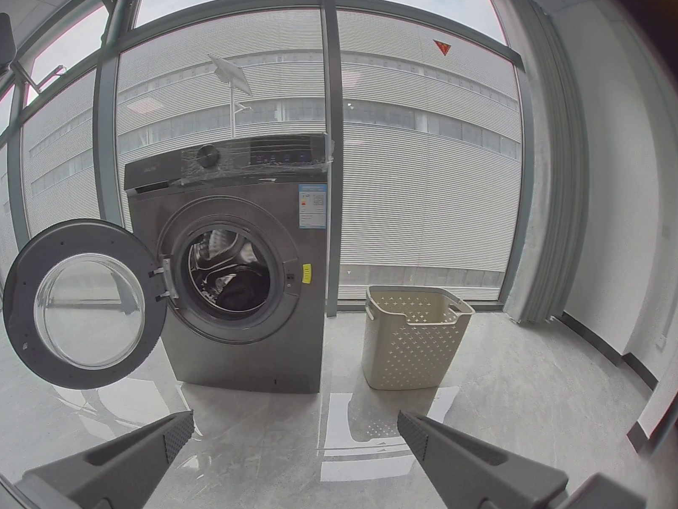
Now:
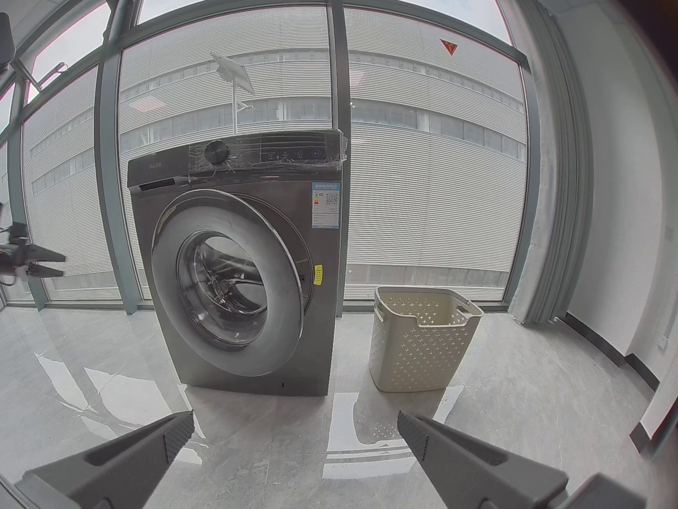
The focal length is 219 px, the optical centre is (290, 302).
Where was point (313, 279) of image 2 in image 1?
[302, 277]
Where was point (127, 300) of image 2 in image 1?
[125, 300]
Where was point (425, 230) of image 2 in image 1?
[419, 230]
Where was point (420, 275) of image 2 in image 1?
[414, 274]
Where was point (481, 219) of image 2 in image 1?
[476, 219]
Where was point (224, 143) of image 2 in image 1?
[214, 147]
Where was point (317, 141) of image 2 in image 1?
[303, 144]
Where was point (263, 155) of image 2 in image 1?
[252, 158]
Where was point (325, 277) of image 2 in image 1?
[314, 276]
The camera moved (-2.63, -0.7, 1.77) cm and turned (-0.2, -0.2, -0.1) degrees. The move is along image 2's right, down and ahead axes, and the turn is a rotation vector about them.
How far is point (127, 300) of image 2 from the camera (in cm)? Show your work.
In image 1: (125, 300)
Lens distortion: too large to triangulate
Depth: about 136.6 cm
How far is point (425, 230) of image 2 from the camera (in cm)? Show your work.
In image 1: (419, 230)
Lens distortion: too large to triangulate
Depth: about 119.3 cm
